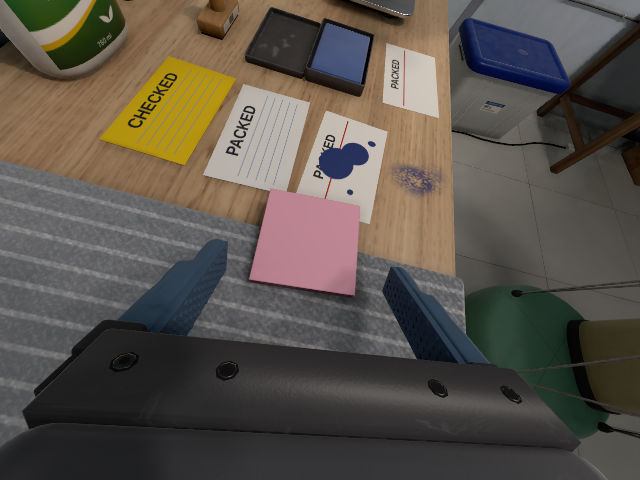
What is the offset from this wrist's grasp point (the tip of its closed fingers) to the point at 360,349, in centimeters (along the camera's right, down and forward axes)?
(3.5, 6.0, 1.9)

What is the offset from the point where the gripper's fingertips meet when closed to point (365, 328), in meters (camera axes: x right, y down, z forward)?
(0.040, 0.047, 0.025)

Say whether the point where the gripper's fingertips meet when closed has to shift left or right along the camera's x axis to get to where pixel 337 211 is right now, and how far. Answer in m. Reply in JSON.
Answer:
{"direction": "right", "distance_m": 0.021}

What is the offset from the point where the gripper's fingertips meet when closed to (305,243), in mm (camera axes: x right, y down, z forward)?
(-5, -15, 31)

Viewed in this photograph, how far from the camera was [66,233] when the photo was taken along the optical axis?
0.544ft

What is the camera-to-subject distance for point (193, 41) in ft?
0.927

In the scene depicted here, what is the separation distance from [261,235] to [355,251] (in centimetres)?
7.3

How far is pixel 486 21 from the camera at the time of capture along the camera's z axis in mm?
1410

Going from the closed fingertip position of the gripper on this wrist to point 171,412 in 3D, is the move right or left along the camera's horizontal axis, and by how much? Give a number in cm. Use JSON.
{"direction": "left", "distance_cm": 2.1}

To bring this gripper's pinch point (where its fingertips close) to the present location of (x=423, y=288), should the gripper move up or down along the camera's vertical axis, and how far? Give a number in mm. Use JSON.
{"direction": "down", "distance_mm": 22}

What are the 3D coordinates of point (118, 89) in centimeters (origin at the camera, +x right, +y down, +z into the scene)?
(-20.0, -15.0, 23.9)

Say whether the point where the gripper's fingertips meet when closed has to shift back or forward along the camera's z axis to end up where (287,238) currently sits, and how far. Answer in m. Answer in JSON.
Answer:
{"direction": "forward", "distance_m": 0.030}

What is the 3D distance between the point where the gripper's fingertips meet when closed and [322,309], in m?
0.042

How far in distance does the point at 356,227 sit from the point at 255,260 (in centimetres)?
8.3

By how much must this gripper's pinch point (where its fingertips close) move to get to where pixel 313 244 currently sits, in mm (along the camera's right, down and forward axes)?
(1, -14, 32)

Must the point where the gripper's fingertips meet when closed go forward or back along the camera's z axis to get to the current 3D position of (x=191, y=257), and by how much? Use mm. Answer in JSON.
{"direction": "forward", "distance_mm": 22}

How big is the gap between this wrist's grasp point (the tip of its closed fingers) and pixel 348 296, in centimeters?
4.6

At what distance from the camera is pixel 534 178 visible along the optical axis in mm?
1498

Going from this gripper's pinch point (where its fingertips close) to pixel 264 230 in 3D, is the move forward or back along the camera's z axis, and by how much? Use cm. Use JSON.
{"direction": "forward", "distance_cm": 2.9}

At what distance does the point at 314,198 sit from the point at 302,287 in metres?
0.074
